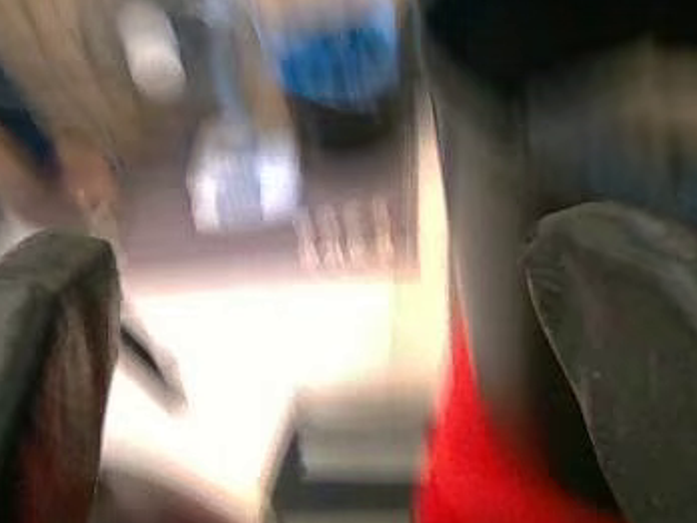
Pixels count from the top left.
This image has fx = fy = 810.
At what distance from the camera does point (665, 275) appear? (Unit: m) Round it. approximately 0.07 metres
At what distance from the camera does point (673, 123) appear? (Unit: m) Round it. approximately 0.49 metres
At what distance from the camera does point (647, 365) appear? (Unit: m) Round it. approximately 0.08 metres
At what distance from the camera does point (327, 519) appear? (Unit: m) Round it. approximately 0.89 metres
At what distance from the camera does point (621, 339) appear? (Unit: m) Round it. approximately 0.08 metres
